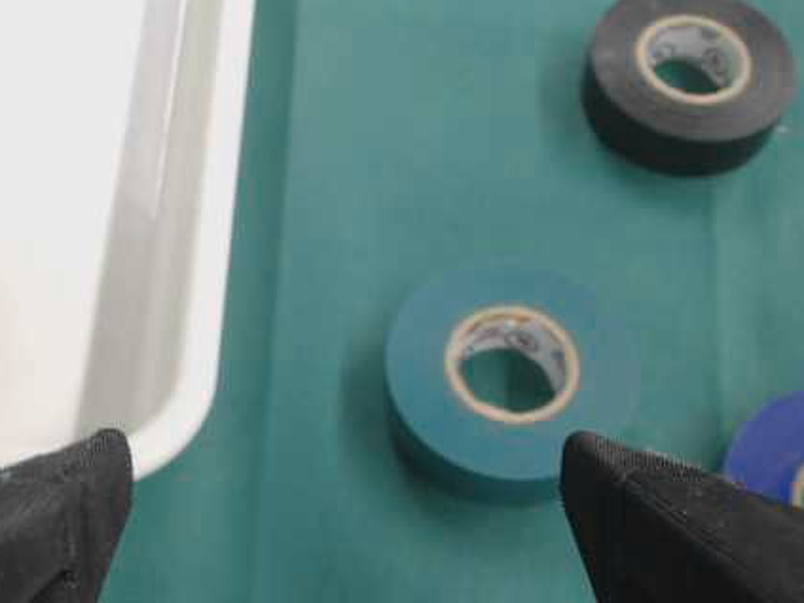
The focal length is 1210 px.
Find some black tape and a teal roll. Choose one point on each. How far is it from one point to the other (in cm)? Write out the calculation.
Black tape: at (670, 131), depth ≈ 37.3 cm
Teal roll: at (486, 450), depth ≈ 32.0 cm
Difference in the image plane ≈ 11.6 cm
Depth difference = 37.3 − 32.0 = 5.3 cm
Total distance = √(difference in the image plane² + depth difference²) = √(11.6² + 5.3²) = 12.8 cm
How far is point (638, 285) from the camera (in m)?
0.37
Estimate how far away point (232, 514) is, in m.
0.33
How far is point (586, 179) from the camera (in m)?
0.39
